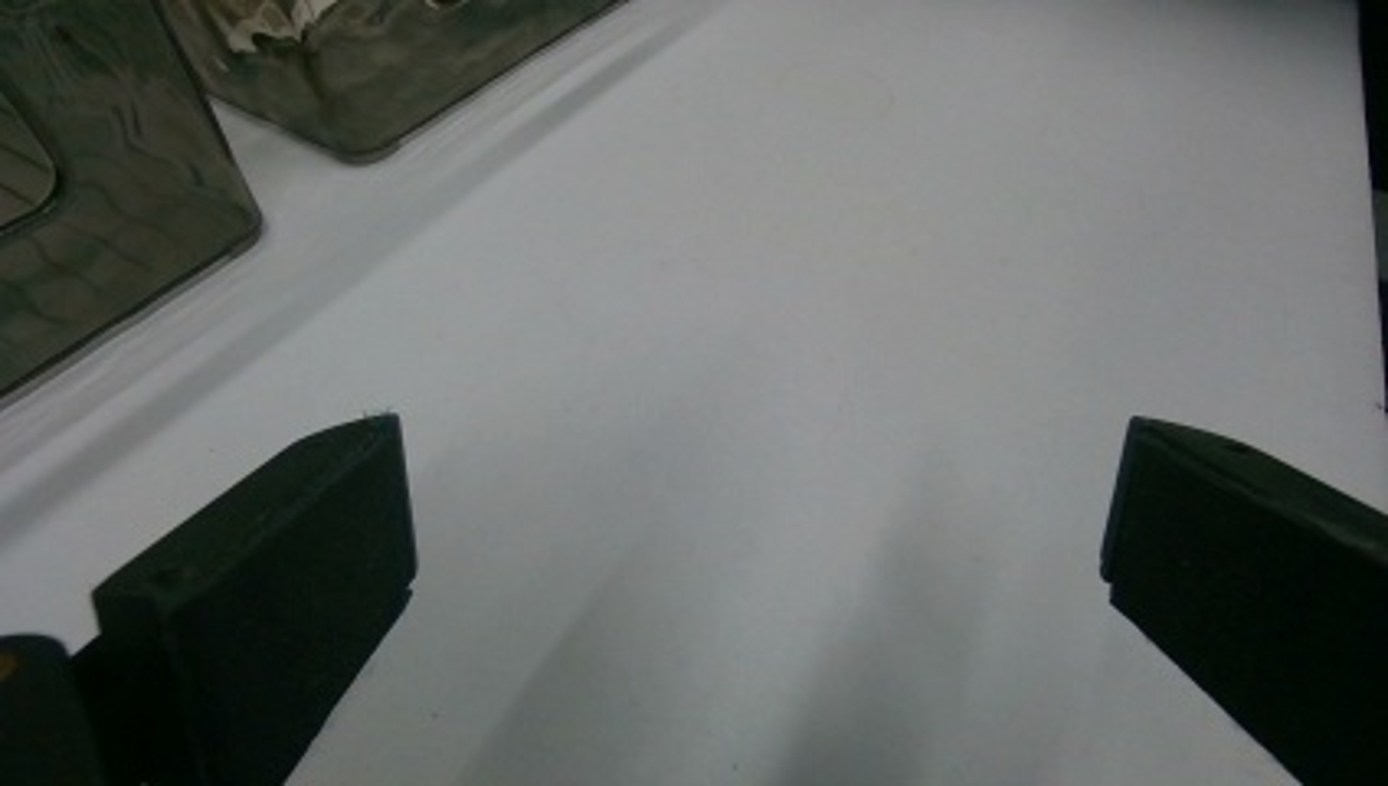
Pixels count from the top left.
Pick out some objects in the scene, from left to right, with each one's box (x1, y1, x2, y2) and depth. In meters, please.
- transparent plastic tray: [0, 0, 262, 393], 0.148 m
- transparent plastic tray: [164, 0, 622, 160], 0.184 m

